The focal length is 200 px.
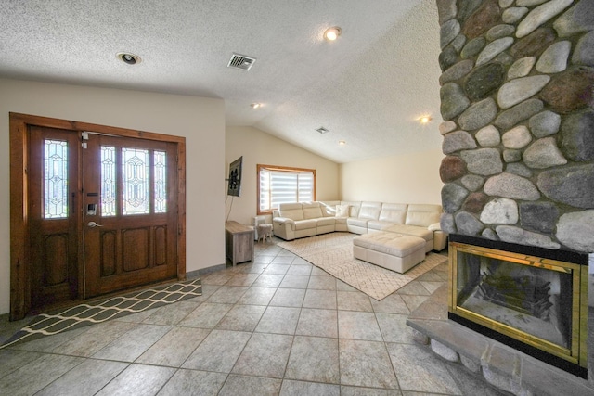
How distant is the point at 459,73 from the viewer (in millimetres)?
1515

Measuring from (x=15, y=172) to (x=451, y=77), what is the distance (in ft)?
13.3

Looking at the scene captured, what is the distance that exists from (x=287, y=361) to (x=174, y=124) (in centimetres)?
305

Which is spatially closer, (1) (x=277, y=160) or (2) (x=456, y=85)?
(2) (x=456, y=85)

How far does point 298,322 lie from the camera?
1911mm

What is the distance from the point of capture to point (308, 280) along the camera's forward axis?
111 inches

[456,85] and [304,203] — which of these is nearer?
[456,85]

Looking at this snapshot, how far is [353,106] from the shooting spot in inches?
142

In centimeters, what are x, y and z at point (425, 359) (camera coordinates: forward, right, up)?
(148, 97, -122)

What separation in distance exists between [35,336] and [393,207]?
244 inches

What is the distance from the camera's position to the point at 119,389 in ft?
4.17

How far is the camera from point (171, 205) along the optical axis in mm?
2789

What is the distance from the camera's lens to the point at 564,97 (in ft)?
3.54

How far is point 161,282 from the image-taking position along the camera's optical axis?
2.71 m

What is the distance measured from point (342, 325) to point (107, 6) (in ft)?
10.3

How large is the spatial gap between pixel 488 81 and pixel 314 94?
2.50 metres

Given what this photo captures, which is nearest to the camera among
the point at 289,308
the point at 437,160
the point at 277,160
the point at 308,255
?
the point at 289,308

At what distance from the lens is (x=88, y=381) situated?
1.32 metres

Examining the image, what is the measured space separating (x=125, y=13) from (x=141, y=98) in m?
1.29

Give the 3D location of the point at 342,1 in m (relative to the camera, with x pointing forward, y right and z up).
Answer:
(1.67, 0.39, 1.67)

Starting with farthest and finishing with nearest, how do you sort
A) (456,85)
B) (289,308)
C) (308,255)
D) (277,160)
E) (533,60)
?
(277,160)
(308,255)
(289,308)
(456,85)
(533,60)

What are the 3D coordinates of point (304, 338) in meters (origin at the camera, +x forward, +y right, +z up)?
(1.70, 0.07, -1.21)

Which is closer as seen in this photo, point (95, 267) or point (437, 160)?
point (95, 267)
